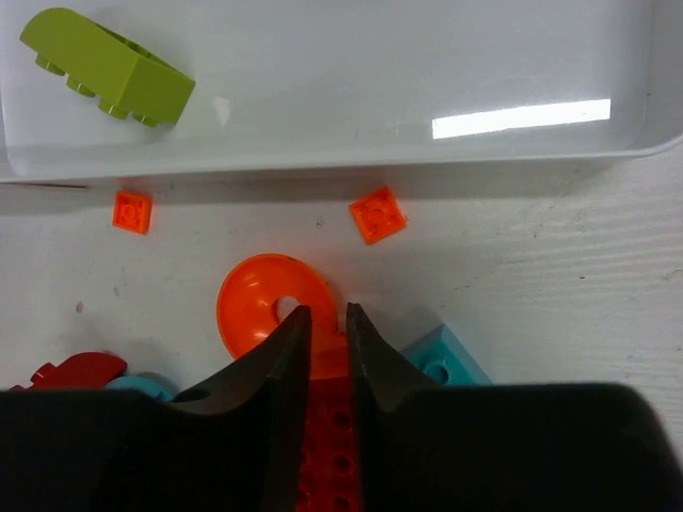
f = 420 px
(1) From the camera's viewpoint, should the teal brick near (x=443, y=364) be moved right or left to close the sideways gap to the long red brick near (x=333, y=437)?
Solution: left
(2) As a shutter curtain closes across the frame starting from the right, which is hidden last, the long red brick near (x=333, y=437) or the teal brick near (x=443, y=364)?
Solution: the long red brick
